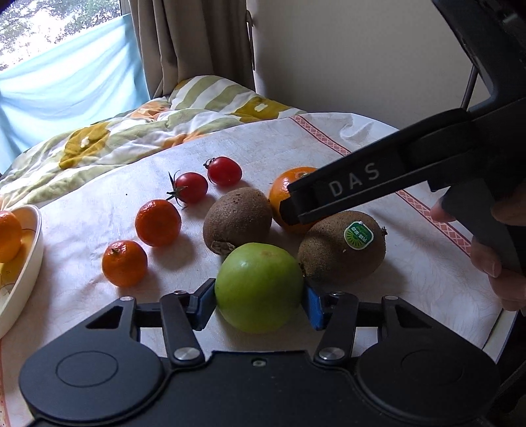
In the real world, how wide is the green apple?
46 mm
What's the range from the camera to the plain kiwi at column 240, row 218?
169 mm
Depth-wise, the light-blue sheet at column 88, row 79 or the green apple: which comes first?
the green apple
